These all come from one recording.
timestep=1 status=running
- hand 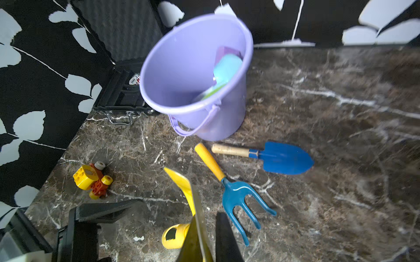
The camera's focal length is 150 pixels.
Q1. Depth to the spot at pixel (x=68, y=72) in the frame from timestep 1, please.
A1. 567 millimetres

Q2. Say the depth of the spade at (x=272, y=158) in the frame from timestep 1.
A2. 314 millimetres

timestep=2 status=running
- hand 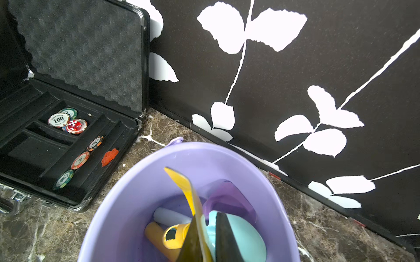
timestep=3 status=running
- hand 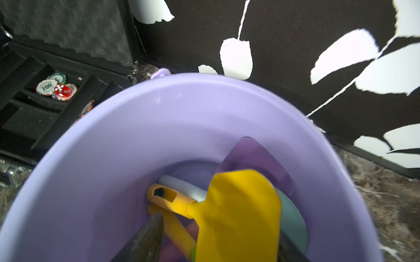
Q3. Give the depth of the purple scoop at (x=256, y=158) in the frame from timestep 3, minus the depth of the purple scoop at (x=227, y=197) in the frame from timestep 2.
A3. -74 millimetres

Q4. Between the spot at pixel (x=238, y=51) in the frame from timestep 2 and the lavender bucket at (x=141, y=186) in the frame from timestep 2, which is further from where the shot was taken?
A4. the spot at pixel (x=238, y=51) in the frame from timestep 2

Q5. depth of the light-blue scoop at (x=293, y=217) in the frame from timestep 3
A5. 122 millimetres

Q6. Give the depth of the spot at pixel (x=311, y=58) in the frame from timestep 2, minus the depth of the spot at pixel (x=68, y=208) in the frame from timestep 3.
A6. 135 millimetres

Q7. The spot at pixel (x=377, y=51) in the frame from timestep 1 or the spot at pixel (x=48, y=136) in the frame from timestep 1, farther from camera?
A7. the spot at pixel (x=48, y=136) in the frame from timestep 1

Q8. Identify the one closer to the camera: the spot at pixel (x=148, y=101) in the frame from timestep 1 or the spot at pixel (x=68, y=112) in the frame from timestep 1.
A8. the spot at pixel (x=148, y=101) in the frame from timestep 1

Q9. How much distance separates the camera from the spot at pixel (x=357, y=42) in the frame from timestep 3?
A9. 204 millimetres

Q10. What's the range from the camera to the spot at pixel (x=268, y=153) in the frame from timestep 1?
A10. 318 millimetres

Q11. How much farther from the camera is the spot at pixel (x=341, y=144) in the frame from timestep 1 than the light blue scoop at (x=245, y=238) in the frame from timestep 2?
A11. 110 millimetres

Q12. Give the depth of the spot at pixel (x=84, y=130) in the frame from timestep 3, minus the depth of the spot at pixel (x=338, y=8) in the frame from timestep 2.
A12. -89 millimetres

